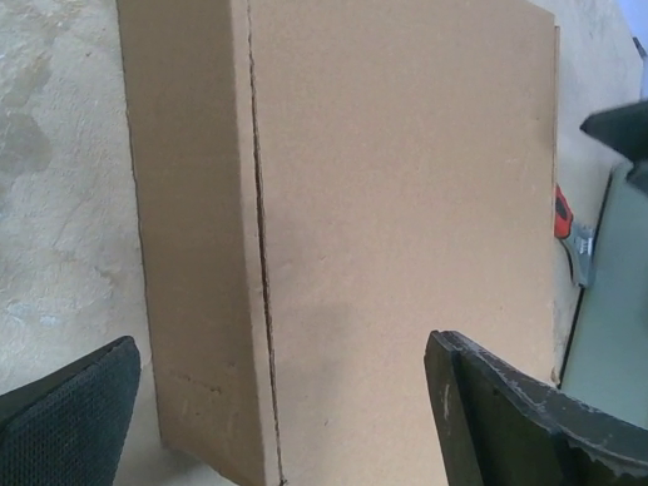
Comparing how far pixel (29,117) and pixel (612,189) are from the camera, the nearer is pixel (29,117).
From the viewpoint of this photo, pixel (448,247) is 243 millimeters away.
Measured from the camera, pixel (578,168) is 587 millimeters away.
The distance of pixel (29,117) from pixel (228,83) is about 65 millimeters.
The camera is separated from pixel (228,83) by 152 millimeters.
Looking at pixel (585,128) and pixel (109,34), the one further back is pixel (585,128).
The estimated distance from pixel (109,34) to pixel (448,247) is 160 millimeters.
